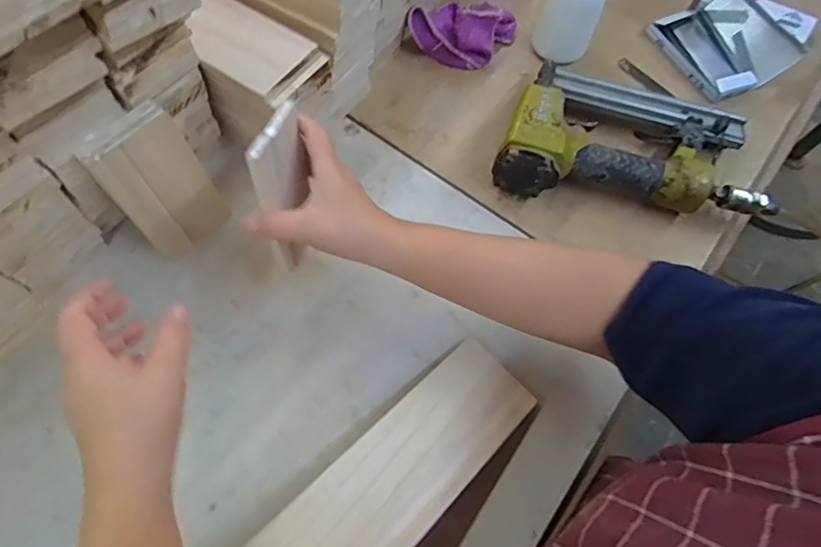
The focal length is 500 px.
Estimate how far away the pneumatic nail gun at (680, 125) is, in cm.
51.3
